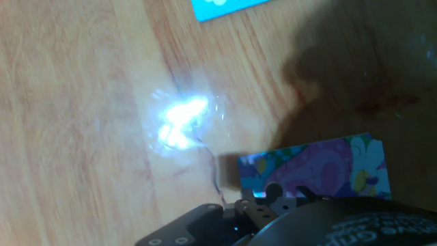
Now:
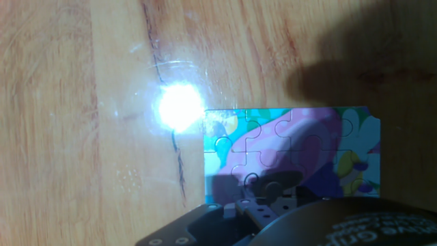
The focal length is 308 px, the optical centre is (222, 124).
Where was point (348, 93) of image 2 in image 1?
[352, 124]
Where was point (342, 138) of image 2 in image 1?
[353, 161]
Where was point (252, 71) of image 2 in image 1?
[271, 119]
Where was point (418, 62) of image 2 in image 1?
[404, 90]
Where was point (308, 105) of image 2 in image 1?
[320, 139]
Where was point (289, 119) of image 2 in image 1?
[308, 153]
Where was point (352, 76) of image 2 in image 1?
[352, 110]
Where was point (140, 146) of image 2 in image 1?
[190, 195]
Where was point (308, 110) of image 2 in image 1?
[322, 143]
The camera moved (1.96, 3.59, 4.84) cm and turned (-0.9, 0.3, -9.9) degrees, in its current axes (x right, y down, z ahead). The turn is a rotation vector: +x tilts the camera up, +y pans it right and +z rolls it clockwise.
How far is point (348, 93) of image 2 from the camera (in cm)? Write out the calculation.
Same point in image 1: (352, 124)
Lens distortion: small
Corrected for the turn = (352, 124) rotated by (0.9, -0.3, 9.9) degrees = (349, 141)
Shift in y = 141 − 93 = 48 px
Pixels from centre = 141 − 124 = 17 px
Depth = (focal length × move down − pixels from centre × move ahead) / shift = (308 × 3.59 − 17 × 4.84) / 48 = (1105.72 − 82.28) / 48 = 1023.44 / 48 = 21.3 cm
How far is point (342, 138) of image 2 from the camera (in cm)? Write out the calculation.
Same point in image 1: (353, 161)
Lens distortion: small
Corrected for the turn = (353, 161) rotated by (0.9, -0.3, 9.9) degrees = (343, 178)
Shift in y = 178 − 138 = 40 px
Pixels from centre = 178 − 124 = 54 px
Depth = (focal length × move down − pixels from centre × move ahead) / shift = (308 × 3.59 − 54 × 4.84) / 40 = (1105.72 − 261.36) / 40 = 844.36 / 40 = 21.1 cm
